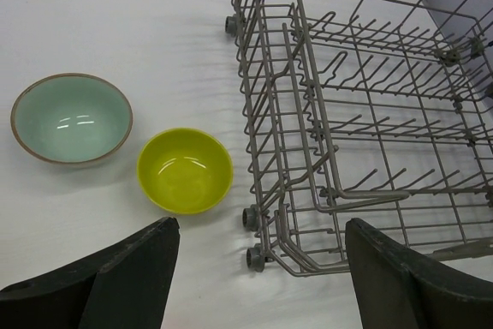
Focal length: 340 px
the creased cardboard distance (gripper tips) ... no creased cardboard in this image
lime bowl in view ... Y
